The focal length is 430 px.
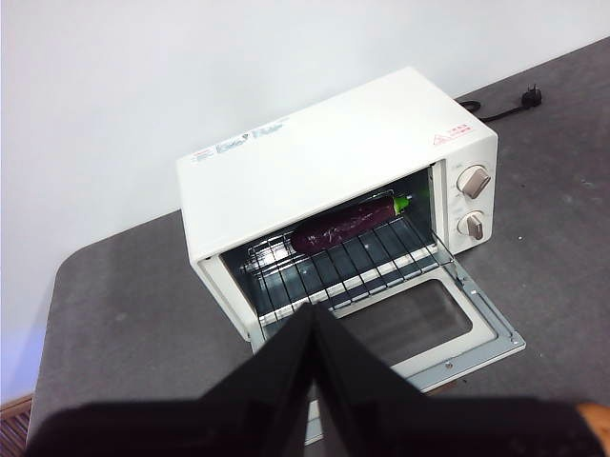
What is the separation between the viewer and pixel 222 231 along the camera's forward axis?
18.44 inches

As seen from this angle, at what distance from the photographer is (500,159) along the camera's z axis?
0.735 meters

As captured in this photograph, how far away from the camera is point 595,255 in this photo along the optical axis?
22.41 inches

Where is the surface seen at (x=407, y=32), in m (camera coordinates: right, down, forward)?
(0.170, -0.353, 0.778)

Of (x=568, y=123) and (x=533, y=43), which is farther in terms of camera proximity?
(x=533, y=43)

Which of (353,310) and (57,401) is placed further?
(57,401)

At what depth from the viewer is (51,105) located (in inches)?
26.91

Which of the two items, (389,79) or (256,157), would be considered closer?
(256,157)

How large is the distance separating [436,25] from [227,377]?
83.7cm

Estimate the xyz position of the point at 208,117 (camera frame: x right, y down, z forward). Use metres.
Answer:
(-0.185, -0.200, 0.771)

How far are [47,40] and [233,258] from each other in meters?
0.426

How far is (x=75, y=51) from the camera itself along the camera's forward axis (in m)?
0.646

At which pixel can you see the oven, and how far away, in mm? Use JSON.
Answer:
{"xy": [315, 162], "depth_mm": 512}

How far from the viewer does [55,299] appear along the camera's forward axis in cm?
77.6

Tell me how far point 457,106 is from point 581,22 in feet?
1.875

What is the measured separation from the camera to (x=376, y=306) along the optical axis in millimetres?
598

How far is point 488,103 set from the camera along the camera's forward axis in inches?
33.53

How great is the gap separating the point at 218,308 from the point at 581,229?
535 millimetres

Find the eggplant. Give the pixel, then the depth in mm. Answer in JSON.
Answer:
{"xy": [347, 225], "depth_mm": 559}
